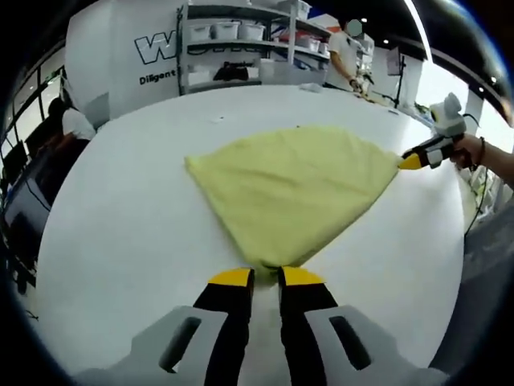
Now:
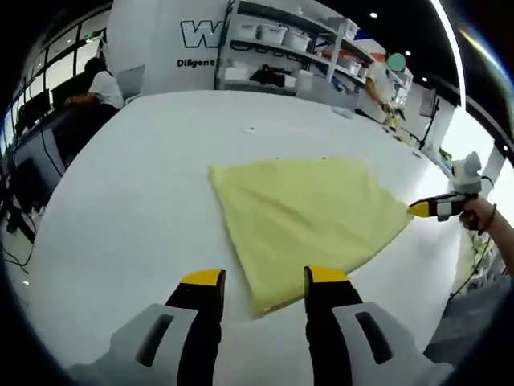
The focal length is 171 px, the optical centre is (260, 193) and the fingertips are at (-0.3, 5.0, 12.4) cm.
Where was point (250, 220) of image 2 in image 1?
[234, 193]
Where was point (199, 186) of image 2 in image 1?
[179, 180]
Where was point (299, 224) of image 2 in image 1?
[286, 186]
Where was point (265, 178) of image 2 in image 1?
[241, 154]
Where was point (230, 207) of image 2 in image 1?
[212, 187]
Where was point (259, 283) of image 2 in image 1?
[254, 249]
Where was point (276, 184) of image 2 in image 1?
[254, 157]
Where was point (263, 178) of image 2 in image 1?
[240, 155]
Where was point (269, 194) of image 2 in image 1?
[248, 167]
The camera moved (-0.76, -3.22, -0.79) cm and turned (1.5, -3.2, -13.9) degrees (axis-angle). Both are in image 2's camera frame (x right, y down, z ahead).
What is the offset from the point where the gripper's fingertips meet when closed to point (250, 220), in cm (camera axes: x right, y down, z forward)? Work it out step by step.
Same point in image 1: (234, 193)
Lens distortion: small
Corrected for the turn = (234, 193) rotated by (-1.5, 3.2, 13.9) degrees = (244, 192)
Parallax in y = 192 - 220 = -28 px
Pixels from centre = 192 - 193 = -1 px
Depth = (focal length × move down - pixels from centre × move ahead) / parallax = (171 × (-3.22) - (-1) × (-0.79)) / (-28) = (-550.62 - 0.79) / (-28) = -551.41 / (-28) = 19.7 cm
Right of the camera = (x - centre x) × depth / focal length = (250 - 260) × 19.7 / 171 = -1.2 cm
Down from the camera = (y - centre y) × depth / focal length = (220 - 193) × 19.7 / 171 = 3.1 cm
Offset = (right, down, depth) - fingertips = (-1.2, 3.1, 19.7) - (-0.3, 5.0, 12.4) = (-0.9, -1.9, 7.3) cm
Between the fingers? no
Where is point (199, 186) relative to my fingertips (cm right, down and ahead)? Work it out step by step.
Same point in image 1: (179, 180)
Lens distortion: too large to triangulate
Estimated depth ≈ 23.1 cm
Right of the camera ≈ -8.7 cm
Down from the camera ≈ -0.9 cm
Offset = (right, down, depth) - fingertips = (-8.7, -0.9, 23.1) - (-0.3, 5.0, 12.4) = (-8.4, -5.9, 10.7) cm
Between the fingers? no
